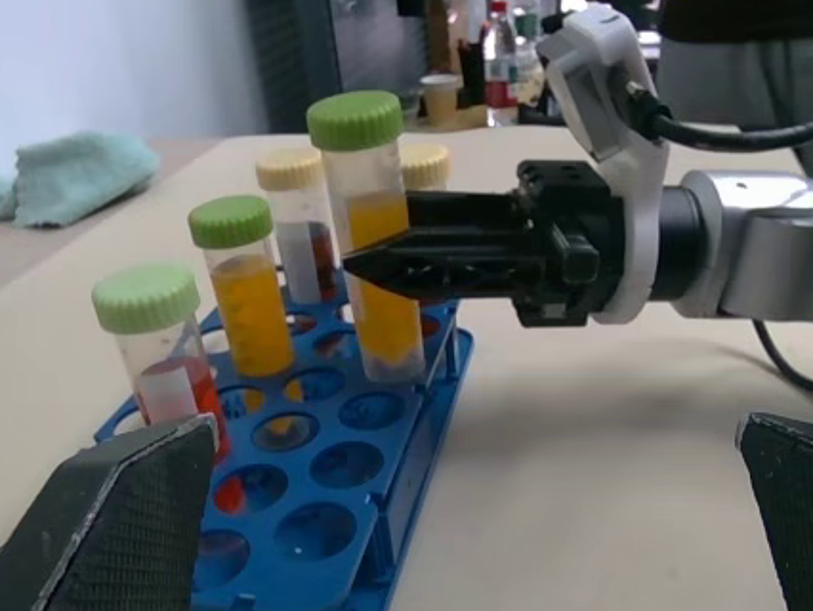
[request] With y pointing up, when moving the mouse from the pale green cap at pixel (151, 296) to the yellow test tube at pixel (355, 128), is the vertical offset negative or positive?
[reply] Positive
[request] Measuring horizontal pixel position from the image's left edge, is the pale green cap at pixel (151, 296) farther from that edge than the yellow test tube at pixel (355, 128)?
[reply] No
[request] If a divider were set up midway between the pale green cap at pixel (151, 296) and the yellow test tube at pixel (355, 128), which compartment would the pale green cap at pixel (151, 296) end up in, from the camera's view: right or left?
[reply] Left
